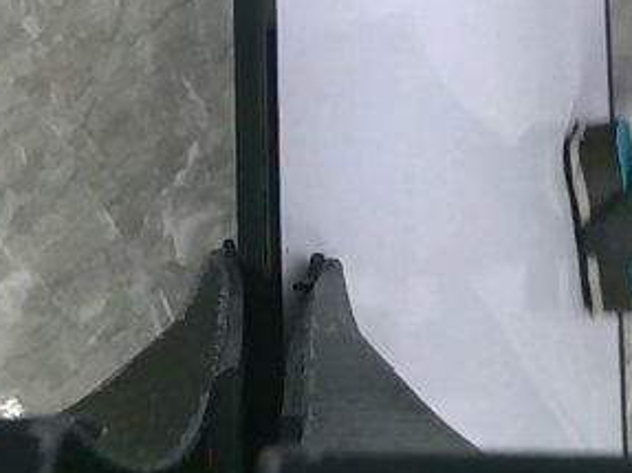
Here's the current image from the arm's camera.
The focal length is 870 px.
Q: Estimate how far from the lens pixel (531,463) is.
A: 34 mm.
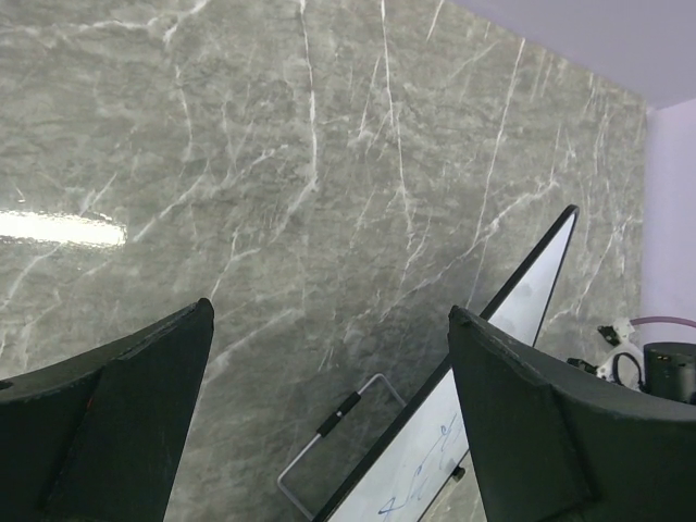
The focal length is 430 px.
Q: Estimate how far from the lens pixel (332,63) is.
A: 449 mm.
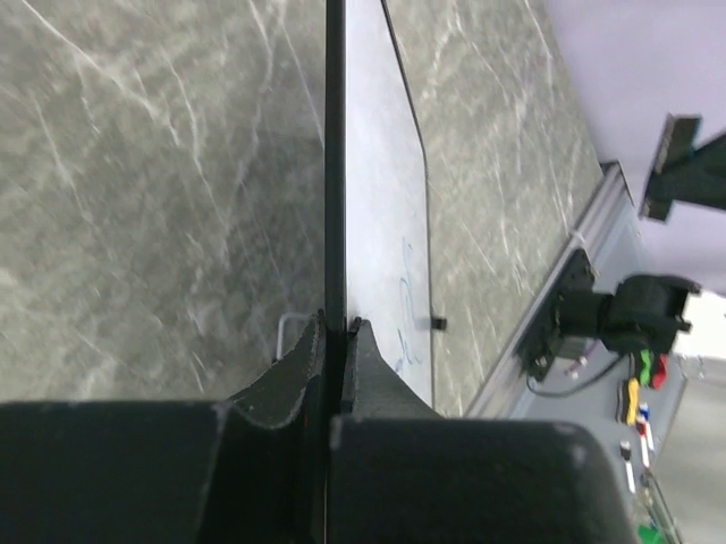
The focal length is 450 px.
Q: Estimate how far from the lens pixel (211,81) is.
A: 308 mm.
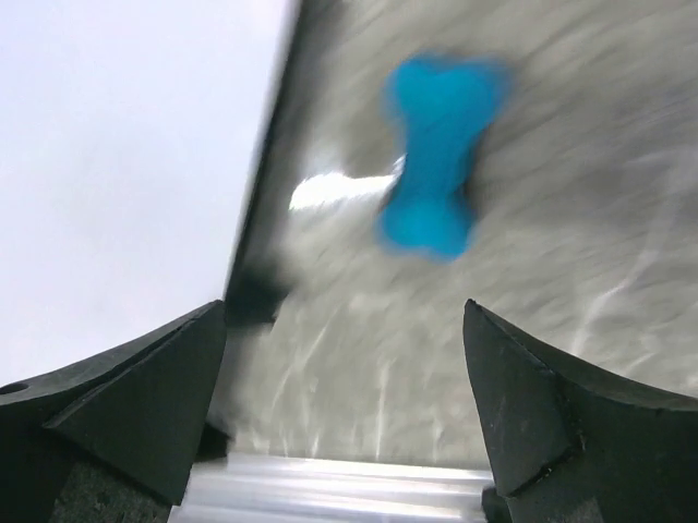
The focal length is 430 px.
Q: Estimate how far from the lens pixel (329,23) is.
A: 157 mm.
